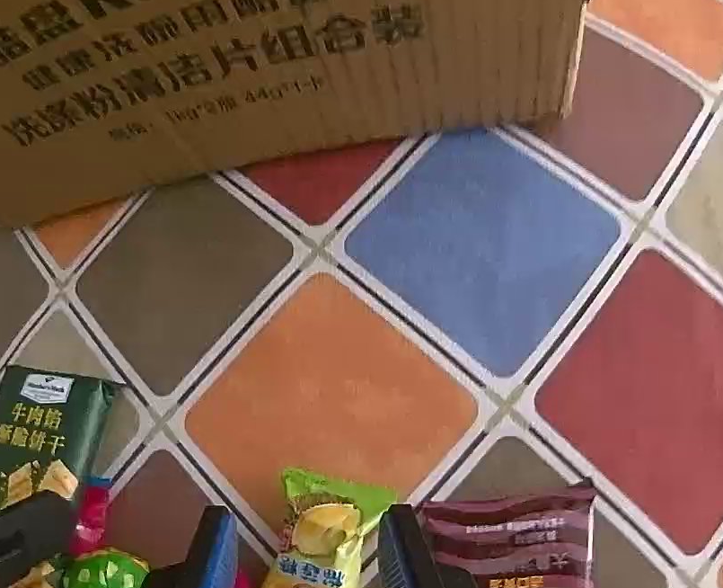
**Question:** Camera-to-spot at pixel column 92, row 540 range? Use cm. Leave out the unit.
**Answer:** 14.3

**Question:** Camera-to-spot at pixel column 78, row 366 range? Use cm. Leave out the unit.
**Answer:** 17.8

**Question:** Camera-to-spot at pixel column 566, row 387 range? Use cm. Leave out the unit.
**Answer:** 14.5

**Question:** Camera-to-spot at pixel column 201, row 352 range? Use cm. Leave out the unit.
**Answer:** 17.0

**Question:** Camera-to-spot at pixel column 642, row 154 range? Use cm. Leave out the unit.
**Answer:** 16.8

**Question:** Camera-to-spot at pixel column 70, row 80 range? Use cm. Leave out the unit.
**Answer:** 13.4

**Question:** Tell me the distance between the spot at pixel column 78, row 366 and the spot at pixel column 92, row 540. Use cm. Leave out the unit.
**Answer:** 6.4

**Question:** need distance the spot at pixel column 642, row 154 to the spot at pixel column 201, row 352
Use cm. Leave out the unit.
**Answer:** 16.2

